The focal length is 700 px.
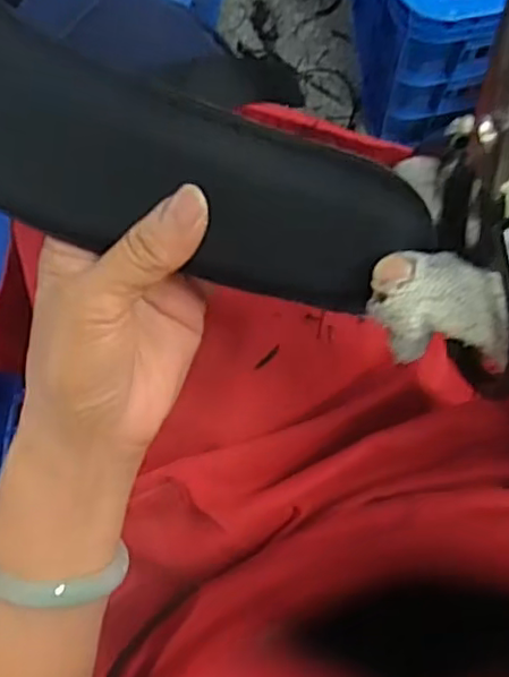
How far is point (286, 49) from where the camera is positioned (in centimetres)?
83.3

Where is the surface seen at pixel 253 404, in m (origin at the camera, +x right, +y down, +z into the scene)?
(-0.001, 0.034, 0.353)

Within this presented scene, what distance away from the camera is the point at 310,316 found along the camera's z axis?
1.264ft

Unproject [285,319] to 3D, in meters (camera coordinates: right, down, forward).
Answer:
(0.016, -0.009, 0.375)

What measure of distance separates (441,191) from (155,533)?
0.21m

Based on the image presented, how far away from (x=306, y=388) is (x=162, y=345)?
94 mm

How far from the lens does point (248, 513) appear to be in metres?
0.34

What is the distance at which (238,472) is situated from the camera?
0.35 metres

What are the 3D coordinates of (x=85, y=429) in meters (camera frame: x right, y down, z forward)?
(-0.067, 0.036, 0.279)

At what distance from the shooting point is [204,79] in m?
0.36

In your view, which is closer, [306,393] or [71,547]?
[71,547]

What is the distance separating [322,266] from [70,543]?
16.1cm

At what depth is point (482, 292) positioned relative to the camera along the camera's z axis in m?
0.25

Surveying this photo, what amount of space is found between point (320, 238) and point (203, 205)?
0.04 metres

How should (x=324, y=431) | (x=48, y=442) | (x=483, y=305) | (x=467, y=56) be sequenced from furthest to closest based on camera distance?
(x=467, y=56) → (x=324, y=431) → (x=48, y=442) → (x=483, y=305)

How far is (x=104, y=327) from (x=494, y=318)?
14.4 centimetres

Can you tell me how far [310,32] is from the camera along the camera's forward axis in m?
0.83

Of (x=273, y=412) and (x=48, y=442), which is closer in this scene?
(x=48, y=442)

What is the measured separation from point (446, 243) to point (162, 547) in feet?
0.67

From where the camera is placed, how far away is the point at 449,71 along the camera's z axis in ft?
2.08

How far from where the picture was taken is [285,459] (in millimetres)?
355

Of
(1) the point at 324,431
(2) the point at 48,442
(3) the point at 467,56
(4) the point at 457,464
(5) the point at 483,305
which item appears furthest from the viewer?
(3) the point at 467,56
